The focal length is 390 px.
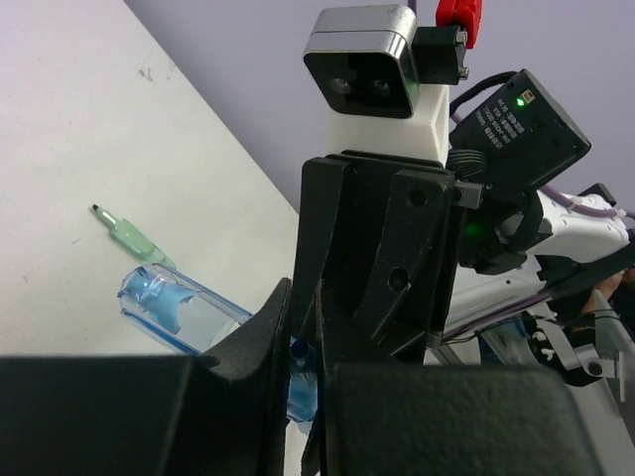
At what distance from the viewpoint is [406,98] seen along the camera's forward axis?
0.155m

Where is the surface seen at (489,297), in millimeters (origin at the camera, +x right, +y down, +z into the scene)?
(212, 72, 492)

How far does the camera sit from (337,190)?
0.166m

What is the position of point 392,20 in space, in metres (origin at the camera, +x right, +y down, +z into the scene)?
(0.025, -0.079, 0.138)

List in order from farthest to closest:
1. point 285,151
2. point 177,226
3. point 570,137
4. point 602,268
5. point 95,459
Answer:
point 285,151, point 177,226, point 602,268, point 570,137, point 95,459

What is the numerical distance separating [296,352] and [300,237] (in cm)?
5.8

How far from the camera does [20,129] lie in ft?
1.323

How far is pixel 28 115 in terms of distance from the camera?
41.8 cm

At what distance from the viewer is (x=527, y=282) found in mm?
474

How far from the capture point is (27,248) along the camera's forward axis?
1.156 ft

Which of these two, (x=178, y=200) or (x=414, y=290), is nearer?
(x=414, y=290)

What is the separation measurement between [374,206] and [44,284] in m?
0.333

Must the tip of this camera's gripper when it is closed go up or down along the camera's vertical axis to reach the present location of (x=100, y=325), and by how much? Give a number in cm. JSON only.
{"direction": "down", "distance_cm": 5.7}

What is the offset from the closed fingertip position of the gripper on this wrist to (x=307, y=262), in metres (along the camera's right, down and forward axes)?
(0.001, -0.015, 0.022)

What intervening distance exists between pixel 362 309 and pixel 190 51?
728mm

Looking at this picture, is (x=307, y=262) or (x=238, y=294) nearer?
(x=307, y=262)

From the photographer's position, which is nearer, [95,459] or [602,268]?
[95,459]

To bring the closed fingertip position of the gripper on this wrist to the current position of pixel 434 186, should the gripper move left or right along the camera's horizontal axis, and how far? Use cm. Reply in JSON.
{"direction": "right", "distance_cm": 5.1}

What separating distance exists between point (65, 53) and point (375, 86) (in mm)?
536

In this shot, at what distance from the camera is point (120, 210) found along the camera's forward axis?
1.483 ft

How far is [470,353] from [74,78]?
112.9 centimetres

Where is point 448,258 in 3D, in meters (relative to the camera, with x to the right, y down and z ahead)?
(0.058, 0.008, 0.179)

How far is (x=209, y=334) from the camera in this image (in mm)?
134

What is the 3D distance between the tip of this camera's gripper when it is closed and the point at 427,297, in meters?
0.059

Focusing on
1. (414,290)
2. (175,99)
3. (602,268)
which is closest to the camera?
(414,290)

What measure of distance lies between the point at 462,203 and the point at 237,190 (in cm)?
53.4

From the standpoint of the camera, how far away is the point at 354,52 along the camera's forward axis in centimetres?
14.1
